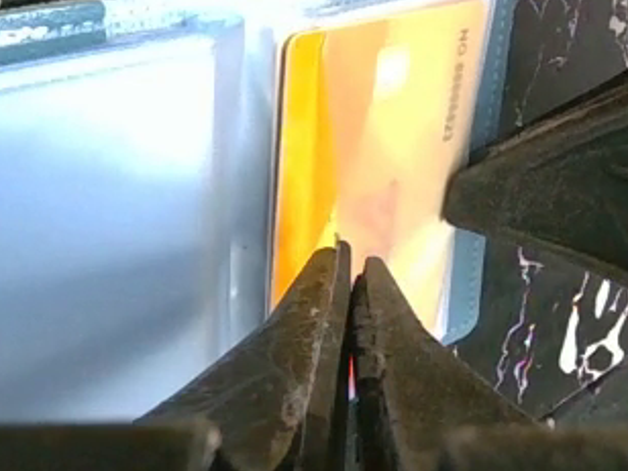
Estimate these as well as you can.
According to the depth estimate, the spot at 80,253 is 0.14 meters from the camera.
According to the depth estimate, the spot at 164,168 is 0.14 meters from the camera.
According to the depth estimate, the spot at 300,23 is 0.15 meters from the camera.
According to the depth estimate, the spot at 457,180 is 0.19 meters from the camera.
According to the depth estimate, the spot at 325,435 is 0.09 meters from the camera.
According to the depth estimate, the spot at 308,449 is 0.08 meters from the camera.
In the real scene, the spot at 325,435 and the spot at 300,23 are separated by 0.09 meters, point to point.
